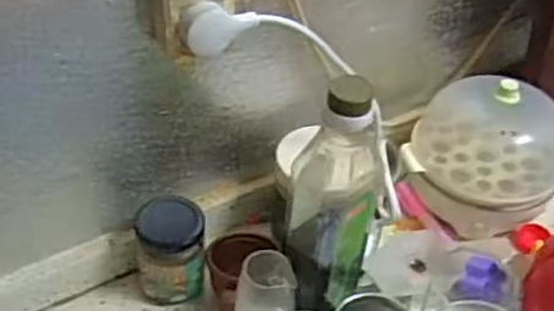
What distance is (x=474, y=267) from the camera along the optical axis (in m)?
0.65

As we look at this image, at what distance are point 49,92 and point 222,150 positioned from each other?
0.18 meters

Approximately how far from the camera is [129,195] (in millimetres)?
628

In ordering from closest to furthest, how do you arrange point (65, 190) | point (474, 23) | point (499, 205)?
point (65, 190), point (499, 205), point (474, 23)

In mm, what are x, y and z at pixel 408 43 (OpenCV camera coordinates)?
(130, -111, 738)

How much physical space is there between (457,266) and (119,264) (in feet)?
0.99

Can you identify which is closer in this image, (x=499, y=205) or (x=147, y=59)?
(x=147, y=59)

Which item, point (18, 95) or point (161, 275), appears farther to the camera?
point (161, 275)

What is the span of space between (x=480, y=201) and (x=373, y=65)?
16.5 centimetres

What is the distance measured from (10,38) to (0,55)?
0.01m

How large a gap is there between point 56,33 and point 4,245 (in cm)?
19.4

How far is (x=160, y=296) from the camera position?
635 millimetres

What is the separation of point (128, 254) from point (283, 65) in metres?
0.22

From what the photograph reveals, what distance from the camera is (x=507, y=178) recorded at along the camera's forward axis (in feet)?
2.29

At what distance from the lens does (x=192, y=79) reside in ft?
1.96

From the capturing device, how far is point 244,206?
700mm

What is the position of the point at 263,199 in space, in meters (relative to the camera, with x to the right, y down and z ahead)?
(-0.013, 0.042, 0.704)

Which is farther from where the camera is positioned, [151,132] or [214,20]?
[151,132]

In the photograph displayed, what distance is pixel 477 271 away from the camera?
64.4cm

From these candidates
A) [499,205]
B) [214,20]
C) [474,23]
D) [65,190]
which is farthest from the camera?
[474,23]

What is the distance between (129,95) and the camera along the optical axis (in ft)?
1.86

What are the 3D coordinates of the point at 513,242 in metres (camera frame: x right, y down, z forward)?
(0.231, 0.085, 0.722)

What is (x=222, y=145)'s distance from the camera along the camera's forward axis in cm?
66.4
